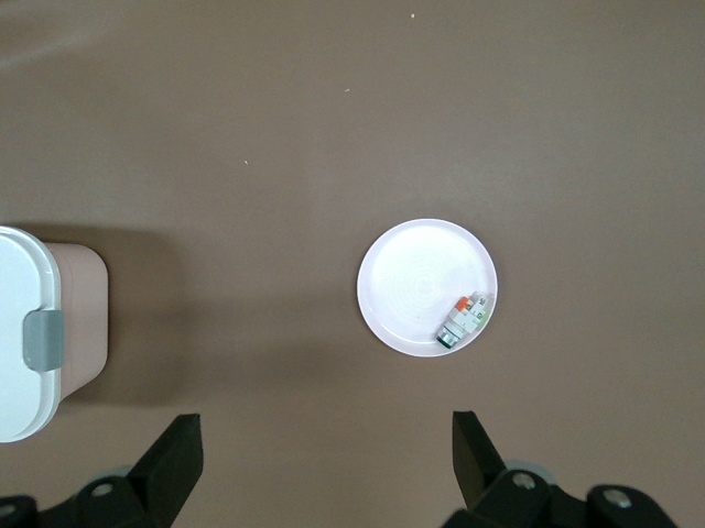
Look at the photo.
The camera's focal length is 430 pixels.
Along the tool's pointing axis, how far past the tip is the plate at 413,276, in millimetres?
416 mm.
left or right of the jaws: the plate at 413,276
Right.
